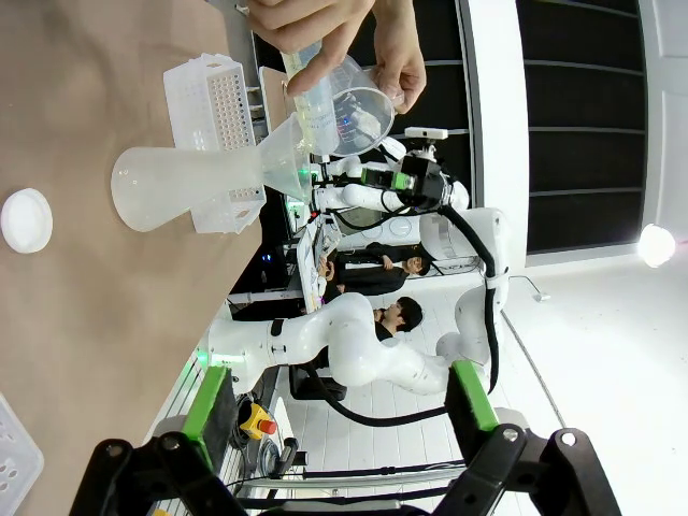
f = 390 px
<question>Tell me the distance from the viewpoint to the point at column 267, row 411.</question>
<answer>about 3.6 feet</answer>
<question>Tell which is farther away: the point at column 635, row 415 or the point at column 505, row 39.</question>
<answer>the point at column 505, row 39</answer>
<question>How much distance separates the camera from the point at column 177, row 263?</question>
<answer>about 1.7 feet</answer>
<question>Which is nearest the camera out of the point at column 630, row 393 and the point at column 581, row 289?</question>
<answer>the point at column 630, row 393</answer>
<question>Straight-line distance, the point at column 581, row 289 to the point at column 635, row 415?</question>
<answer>about 6.3 feet</answer>
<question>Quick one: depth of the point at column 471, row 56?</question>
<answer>about 11.8 feet</answer>
